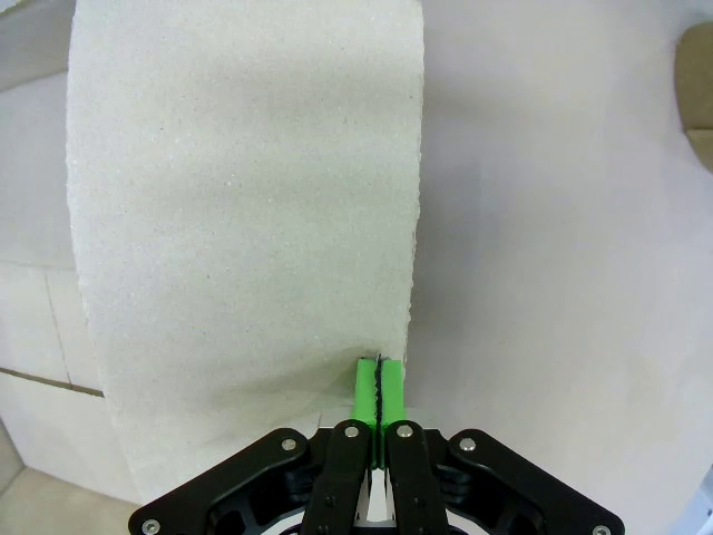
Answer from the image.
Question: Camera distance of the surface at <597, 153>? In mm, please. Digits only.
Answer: 192

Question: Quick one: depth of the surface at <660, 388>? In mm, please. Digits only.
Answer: 237

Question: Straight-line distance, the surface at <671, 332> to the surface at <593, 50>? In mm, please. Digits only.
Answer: 196

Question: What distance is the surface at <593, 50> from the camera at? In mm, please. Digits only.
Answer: 174

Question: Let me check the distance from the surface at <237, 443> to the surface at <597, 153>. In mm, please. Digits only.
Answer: 234

